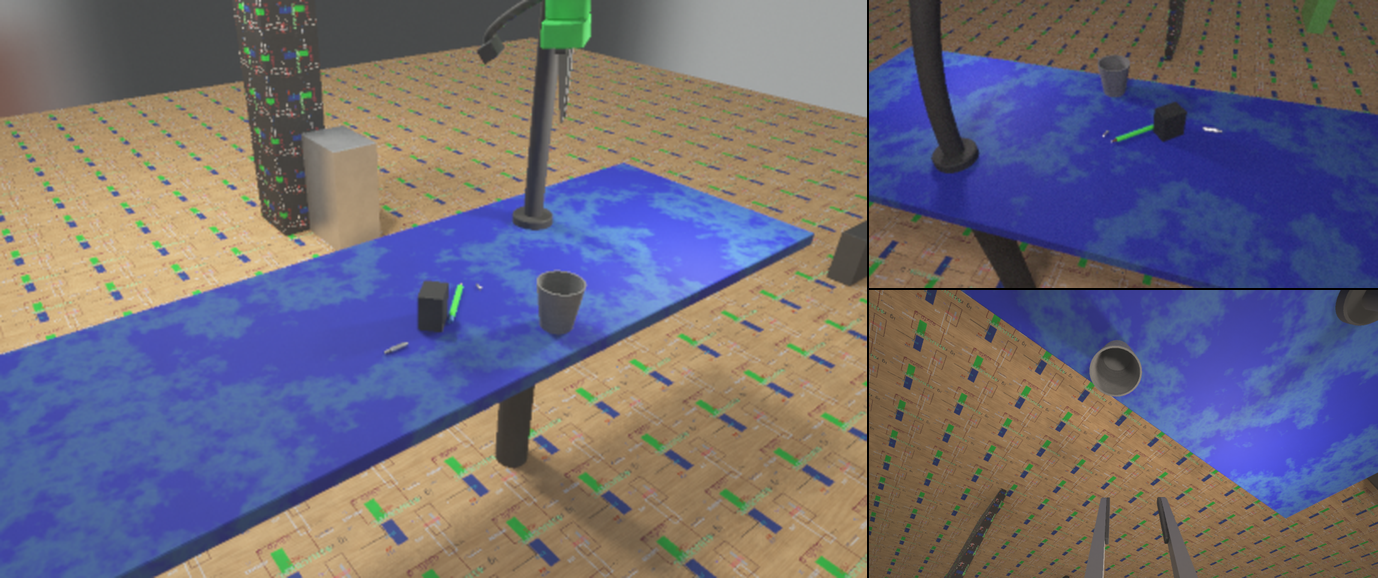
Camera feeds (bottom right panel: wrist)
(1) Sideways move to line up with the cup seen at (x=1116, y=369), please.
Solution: 1.0 cm left
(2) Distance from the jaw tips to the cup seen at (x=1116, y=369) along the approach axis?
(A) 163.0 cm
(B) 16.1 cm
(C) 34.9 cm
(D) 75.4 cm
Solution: C
